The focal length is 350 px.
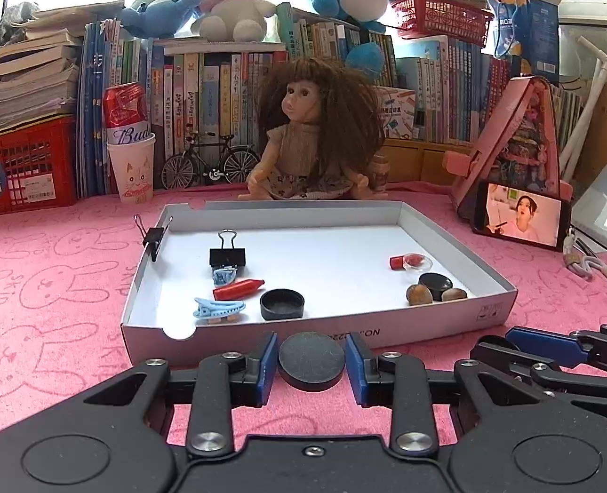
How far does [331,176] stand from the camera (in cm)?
52.1

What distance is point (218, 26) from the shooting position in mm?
525

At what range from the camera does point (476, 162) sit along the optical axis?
50.5 centimetres

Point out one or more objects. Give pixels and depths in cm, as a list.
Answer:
- pink cloth (34, 287): 27.1 cm
- white shallow box (339, 264): 35.4 cm

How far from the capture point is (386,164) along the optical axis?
22.93 inches

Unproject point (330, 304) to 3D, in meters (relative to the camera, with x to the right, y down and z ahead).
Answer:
(0.022, 0.048, 0.289)

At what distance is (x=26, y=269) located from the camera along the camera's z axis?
0.30 meters

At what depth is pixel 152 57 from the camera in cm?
48.5

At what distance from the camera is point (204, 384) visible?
83 mm

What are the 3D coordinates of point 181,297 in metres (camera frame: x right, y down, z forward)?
(-0.102, 0.042, 0.279)

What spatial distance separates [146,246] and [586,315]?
0.45 metres

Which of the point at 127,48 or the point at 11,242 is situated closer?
the point at 11,242

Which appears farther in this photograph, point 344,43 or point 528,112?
point 344,43

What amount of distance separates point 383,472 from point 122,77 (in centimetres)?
62.0

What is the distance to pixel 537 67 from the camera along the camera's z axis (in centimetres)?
60.8

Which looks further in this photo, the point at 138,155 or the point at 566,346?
the point at 138,155

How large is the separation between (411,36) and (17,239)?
80.6 cm

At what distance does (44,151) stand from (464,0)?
2.704 ft
